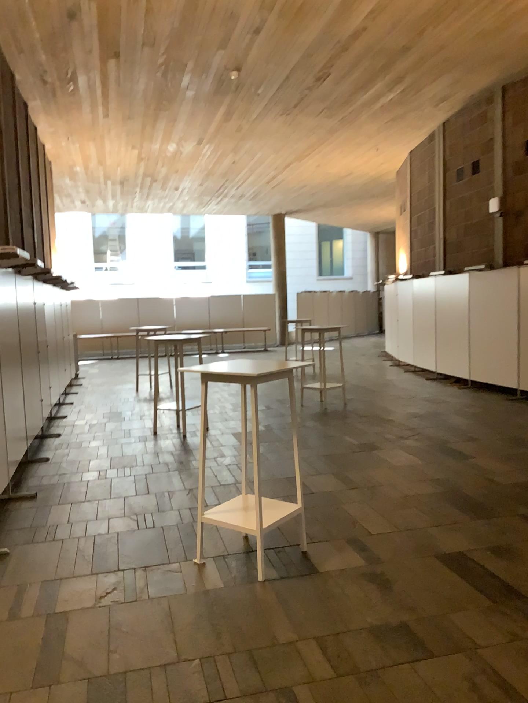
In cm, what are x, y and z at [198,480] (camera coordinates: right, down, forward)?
(-39, 81, 348)

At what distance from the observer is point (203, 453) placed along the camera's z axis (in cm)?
356

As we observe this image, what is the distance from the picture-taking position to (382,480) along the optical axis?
480cm

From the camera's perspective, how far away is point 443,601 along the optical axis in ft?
9.67

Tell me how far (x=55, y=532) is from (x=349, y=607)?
2.14 m

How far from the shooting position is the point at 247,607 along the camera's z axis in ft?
9.71

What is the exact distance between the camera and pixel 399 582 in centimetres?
316

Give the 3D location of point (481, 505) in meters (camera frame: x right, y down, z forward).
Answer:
(1.57, 1.16, 4.21)

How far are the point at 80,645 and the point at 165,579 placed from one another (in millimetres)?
669

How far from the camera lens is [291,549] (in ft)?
11.8

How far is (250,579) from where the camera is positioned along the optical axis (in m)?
3.24

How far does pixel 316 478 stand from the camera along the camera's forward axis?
4980 millimetres

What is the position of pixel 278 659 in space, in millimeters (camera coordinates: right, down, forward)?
(65, 1370, 2541)

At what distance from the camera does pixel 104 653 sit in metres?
2.62
